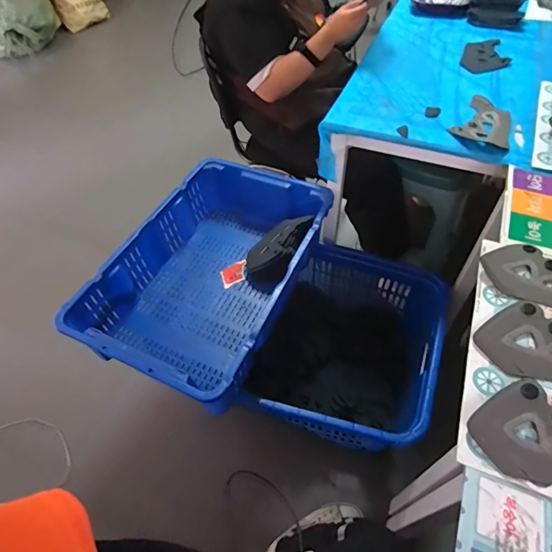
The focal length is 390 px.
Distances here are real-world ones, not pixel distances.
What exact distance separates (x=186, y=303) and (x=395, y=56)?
92.9 cm

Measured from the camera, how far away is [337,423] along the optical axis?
34.60 inches

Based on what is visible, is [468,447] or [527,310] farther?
[527,310]

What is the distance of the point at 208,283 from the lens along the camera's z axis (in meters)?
1.104

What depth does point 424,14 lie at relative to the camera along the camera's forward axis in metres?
1.355

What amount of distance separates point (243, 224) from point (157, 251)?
0.950 feet

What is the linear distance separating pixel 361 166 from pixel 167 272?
2.431 ft

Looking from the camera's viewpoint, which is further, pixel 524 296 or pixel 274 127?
pixel 274 127

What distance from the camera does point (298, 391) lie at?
1.122m

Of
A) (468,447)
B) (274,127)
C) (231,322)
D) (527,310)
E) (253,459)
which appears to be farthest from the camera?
(274,127)

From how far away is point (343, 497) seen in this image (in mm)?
1113

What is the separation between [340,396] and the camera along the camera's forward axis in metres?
1.134

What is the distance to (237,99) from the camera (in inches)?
51.51

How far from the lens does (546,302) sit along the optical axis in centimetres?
59.3

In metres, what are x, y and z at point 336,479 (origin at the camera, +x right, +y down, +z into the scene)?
(0.176, 0.591, 1.133)

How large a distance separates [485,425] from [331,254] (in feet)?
2.523

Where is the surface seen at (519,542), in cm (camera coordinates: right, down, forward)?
(25.5, 27.9, 40.8)

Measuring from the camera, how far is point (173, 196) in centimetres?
109.6

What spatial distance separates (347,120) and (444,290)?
20.37 inches

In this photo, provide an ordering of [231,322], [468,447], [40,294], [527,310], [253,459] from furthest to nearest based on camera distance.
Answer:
[40,294]
[253,459]
[231,322]
[527,310]
[468,447]

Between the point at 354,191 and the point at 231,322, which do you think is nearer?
the point at 231,322

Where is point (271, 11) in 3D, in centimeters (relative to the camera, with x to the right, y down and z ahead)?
(-1.2, -72.9, 107.5)

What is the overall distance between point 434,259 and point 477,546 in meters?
1.252
